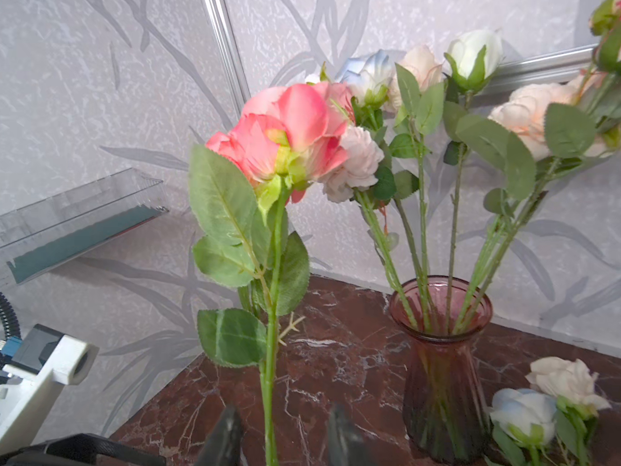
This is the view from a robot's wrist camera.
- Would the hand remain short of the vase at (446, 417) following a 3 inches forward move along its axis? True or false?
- true
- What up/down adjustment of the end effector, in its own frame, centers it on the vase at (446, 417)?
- down 10.0 inches
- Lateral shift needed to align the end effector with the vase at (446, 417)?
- right 8.0 inches
